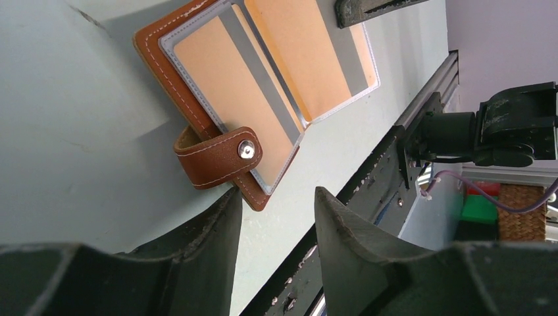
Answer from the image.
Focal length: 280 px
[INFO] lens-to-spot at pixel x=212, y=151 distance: 127 mm
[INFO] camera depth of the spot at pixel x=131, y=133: 119 mm
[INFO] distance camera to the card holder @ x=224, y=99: 140 mm
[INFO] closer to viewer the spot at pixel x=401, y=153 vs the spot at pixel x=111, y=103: the spot at pixel x=111, y=103
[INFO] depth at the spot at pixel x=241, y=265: 169 mm
